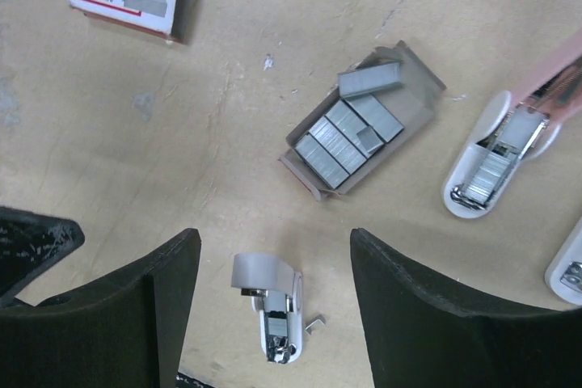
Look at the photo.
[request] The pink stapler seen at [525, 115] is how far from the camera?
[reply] 16.3 centimeters
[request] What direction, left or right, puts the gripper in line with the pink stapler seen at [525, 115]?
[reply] Right
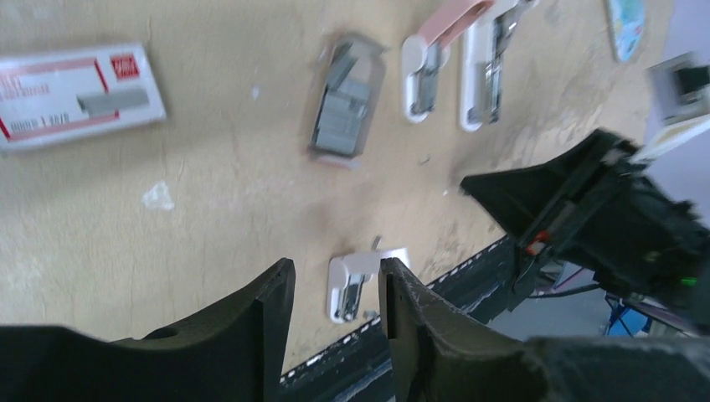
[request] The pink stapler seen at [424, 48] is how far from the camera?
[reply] 26.3 centimeters
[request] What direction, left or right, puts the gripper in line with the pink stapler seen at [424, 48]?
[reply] Right
